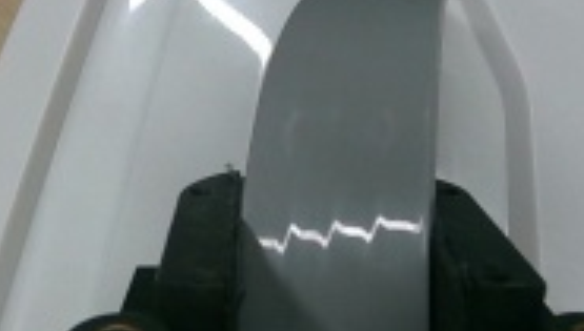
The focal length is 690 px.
please estimate depth for pixel (418, 247)
[mm]
Answer:
78 millimetres.
Could you tell me how far apart pixel (393, 203) and pixel (408, 209) really are in mm?
Answer:
2 millimetres.
Tell me how far into the scene pixel (484, 266) sits, measured from the camera. [mm]
Answer:
74 millimetres.
Checking: how far is pixel (408, 209) from my camera right now in mm?
Answer:
79 millimetres.
Depth estimate for pixel (190, 288), please. [mm]
Answer:
69 millimetres.
Is pixel (1, 17) more than 300 millimetres from where the picture was taken?
Answer:
Yes.
Please tell me the depth of pixel (393, 203) as seen from the camera. [mm]
Answer:
80 millimetres.
